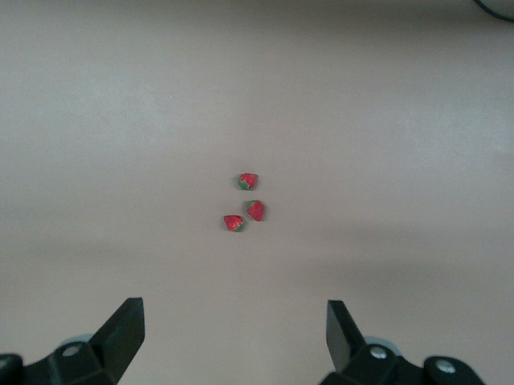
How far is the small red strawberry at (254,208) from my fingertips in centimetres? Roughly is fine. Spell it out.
forty-two centimetres
